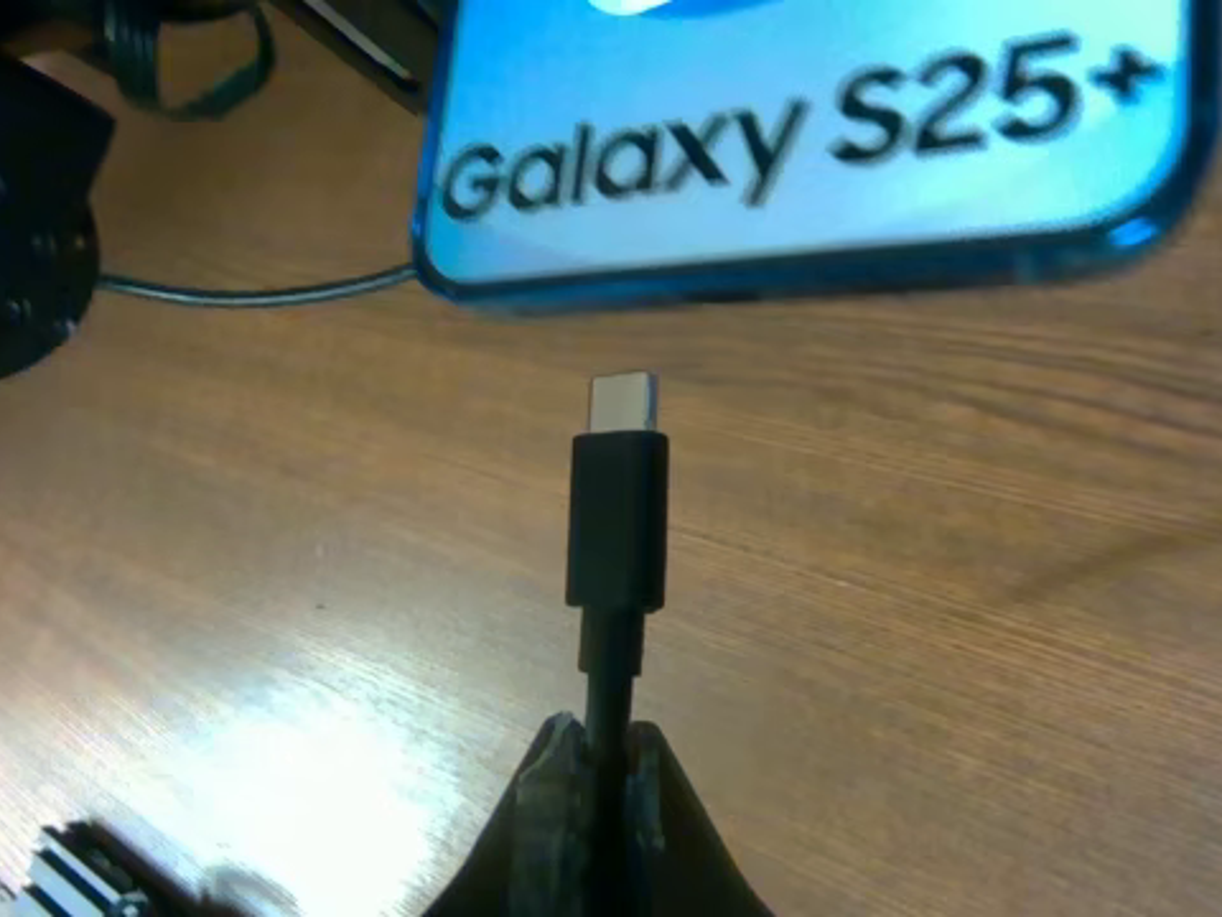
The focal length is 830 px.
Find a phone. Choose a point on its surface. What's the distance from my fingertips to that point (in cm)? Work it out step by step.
Where the fingertips would meet: at (612, 759), depth ≈ 9.5 cm
Phone: at (691, 149), depth ≈ 7.9 cm
Forward = object depth − fingertip depth = 7.9 − 9.5 = -1.6 cm
Right of the fingertips ≈ 0.8 cm
Down from the fingertips ≈ -6.4 cm
Distance = √(forward² + right² + down²) = √((-1.6)² + 0.8² + (-6.4)²) = 6.6 cm
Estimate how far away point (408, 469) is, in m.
0.415
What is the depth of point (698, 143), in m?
0.078
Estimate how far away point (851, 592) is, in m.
0.303
